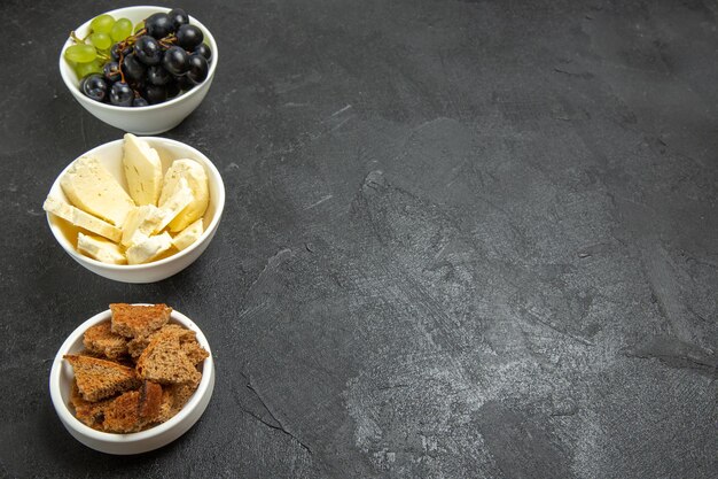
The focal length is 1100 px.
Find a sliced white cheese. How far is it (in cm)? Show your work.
Location: (82, 218)
Opposite edges: (45, 201), (121, 237)
Span in pixels = sqrt((121 - 45)^2 + (237 - 201)^2) = 84 px
True span ≈ 5.9 cm
Distance from the camera = focal length * true span / span in pixels = 1100 * 5.9 / 84 = 77.3 cm
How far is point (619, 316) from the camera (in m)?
0.839
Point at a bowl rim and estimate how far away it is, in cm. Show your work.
Location: (162, 261)
Opposite edges: (56, 238), (224, 190)
Span in pixels = sqrt((224 - 56)^2 + (238 - 190)^2) = 175 px
True span ≈ 12.3 cm
Distance from the camera = focal length * true span / span in pixels = 1100 * 12.3 / 175 = 77.3 cm
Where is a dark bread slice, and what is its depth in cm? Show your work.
Location: (124, 410)
Opposite edges: (79, 419), (161, 401)
Span in pixels = sqrt((161 - 79)^2 + (419 - 401)^2) = 84 px
True span ≈ 5.4 cm
Distance from the camera = focal length * true span / span in pixels = 1100 * 5.4 / 84 = 70.7 cm
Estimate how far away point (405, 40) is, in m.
1.012
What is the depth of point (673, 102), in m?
0.986
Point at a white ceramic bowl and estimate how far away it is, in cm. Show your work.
Location: (116, 171)
Opposite edges: (68, 252), (219, 176)
Span in pixels = sqrt((219 - 68)^2 + (252 - 176)^2) = 169 px
True span ≈ 12.0 cm
Distance from the camera = focal length * true span / span in pixels = 1100 * 12.0 / 169 = 78.1 cm
